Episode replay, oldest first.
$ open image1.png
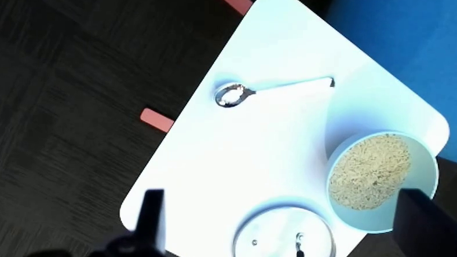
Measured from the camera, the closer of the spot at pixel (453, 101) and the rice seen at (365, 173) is the rice seen at (365, 173).
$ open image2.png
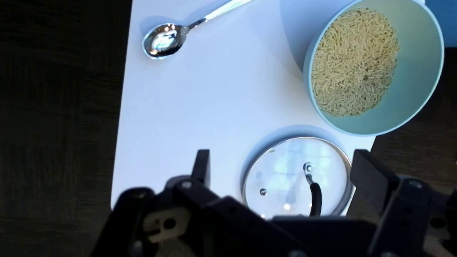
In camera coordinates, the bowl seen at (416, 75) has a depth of 1 ft.
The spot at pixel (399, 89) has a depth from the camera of 1 ft.
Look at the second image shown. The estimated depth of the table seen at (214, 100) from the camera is 1 ft.
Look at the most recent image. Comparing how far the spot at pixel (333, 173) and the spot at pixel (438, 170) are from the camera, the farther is the spot at pixel (438, 170).
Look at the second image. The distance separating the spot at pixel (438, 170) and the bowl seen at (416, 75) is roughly 4 ft.
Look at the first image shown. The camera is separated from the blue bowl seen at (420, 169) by 2 ft.
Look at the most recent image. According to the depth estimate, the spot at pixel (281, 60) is 1 ft from the camera.
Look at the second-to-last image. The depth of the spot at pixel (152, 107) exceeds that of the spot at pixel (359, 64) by 2 ft.
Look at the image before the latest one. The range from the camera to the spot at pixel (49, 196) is 4 ft.
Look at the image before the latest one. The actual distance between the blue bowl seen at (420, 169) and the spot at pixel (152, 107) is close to 3 ft.
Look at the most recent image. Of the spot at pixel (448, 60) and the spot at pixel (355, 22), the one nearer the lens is the spot at pixel (355, 22).
